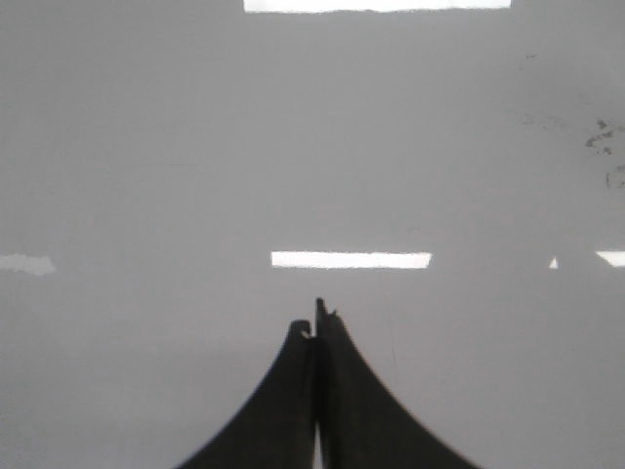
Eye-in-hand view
> Out of point (308, 437) and the whiteboard at (194, 147), which one is the farther away?
The whiteboard at (194, 147)
> distance from point (318, 305) to the whiteboard at (194, 147)?
161 mm
> Has point (318, 305) got more than 170 mm of space between it and the camera? Yes or no?
Yes
> Work out how far point (52, 259) is from point (91, 100).
132 mm
> So how far away from us is point (154, 57) in this picture?
402 mm
